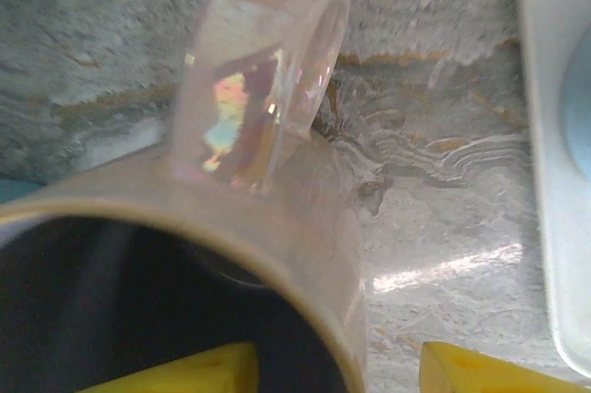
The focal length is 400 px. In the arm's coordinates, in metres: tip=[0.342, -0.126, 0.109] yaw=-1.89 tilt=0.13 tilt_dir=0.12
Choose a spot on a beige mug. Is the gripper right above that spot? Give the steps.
Beige mug: pixel (266, 223)
Where the gripper would land: (349, 226)
Gap right in the image ≈ -0.012 m
Gap up in the image ≈ 0.039 m
Image right, in the arm's axes = (cos(yaw), sin(yaw)) = (cos(-1.89), sin(-1.89)) = (-0.314, -0.949)
Image up, in the arm's axes = (-sin(yaw), cos(yaw)) = (0.949, -0.314)
Move = gap right · image right + gap up · image up = -0.012 · (-0.314, -0.949) + 0.039 · (0.949, -0.314) = (0.041, -0.001) m
New position = tip + move = (0.342, -0.126) + (0.041, -0.001) = (0.383, -0.127) m
Distance to move = √(0.041² + (-0.001)²) = 0.041 m
Lined up (within 0.02 m)? 0.041 ≥ 0.02, so no
